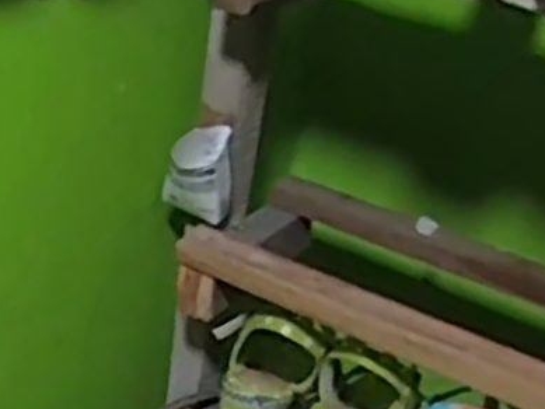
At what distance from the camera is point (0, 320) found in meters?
0.831

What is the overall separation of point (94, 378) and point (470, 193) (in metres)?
0.522

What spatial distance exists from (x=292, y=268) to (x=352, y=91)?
42.0cm

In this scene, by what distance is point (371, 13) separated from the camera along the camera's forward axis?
3.661 feet

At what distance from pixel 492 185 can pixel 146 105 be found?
1.611ft

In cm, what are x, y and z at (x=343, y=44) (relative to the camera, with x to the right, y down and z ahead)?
(7.8, -18.0, 116.5)

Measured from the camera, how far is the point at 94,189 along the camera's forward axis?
88.5 cm

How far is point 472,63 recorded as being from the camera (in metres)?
1.090

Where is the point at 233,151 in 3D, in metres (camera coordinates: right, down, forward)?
(-0.036, -0.046, 0.900)

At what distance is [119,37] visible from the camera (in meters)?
0.815

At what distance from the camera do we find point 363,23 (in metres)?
1.127

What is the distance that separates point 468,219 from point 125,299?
486 mm

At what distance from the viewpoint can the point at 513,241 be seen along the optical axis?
1.259 meters

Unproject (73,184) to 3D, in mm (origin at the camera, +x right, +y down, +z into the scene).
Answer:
(-173, -18, 859)

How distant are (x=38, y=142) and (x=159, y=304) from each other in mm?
257

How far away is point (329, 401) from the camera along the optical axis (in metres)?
0.872

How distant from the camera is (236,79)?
2.873 feet
